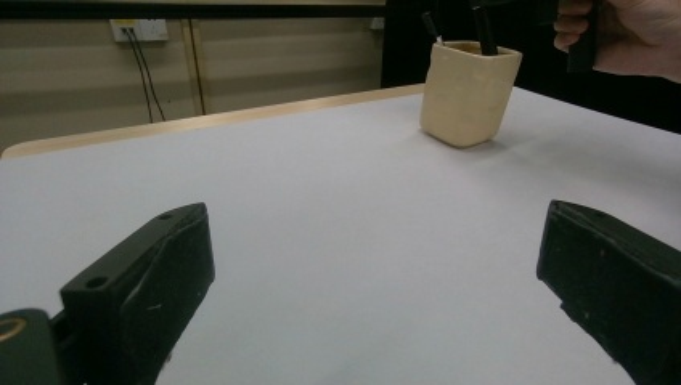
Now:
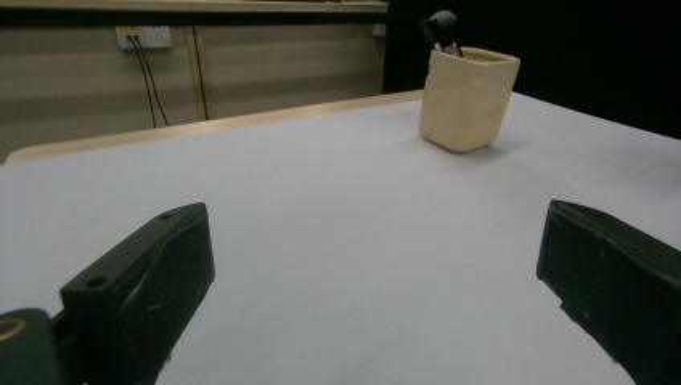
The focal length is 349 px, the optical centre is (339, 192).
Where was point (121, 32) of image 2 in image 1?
[116, 25]
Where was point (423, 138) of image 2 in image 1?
[424, 133]
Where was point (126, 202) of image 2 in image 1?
[125, 199]
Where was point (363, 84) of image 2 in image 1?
[361, 77]
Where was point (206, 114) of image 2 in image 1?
[203, 109]
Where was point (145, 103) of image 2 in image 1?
[141, 97]
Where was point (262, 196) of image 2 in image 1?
[263, 192]
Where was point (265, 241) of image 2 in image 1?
[267, 238]
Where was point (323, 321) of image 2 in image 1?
[327, 319]
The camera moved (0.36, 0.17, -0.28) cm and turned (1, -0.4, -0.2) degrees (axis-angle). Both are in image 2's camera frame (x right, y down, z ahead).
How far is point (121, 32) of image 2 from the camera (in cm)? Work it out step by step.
Same point in image 1: (116, 25)
Lens distortion: small
Corrected for the turn = (116, 25) rotated by (-1, 0.4, 0.2) degrees = (122, 32)
Shift in x = 122 - 121 = 1 px, too small to triangulate
Depth by eye ≈ 117.0 cm
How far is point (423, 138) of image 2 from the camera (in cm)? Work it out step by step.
Same point in image 1: (424, 133)
Lens distortion: small
Corrected for the turn = (424, 133) rotated by (-1, 0.4, 0.2) degrees = (427, 139)
Shift in x = 427 - 423 = 4 px, too small to triangulate
Depth by eye ≈ 45.9 cm
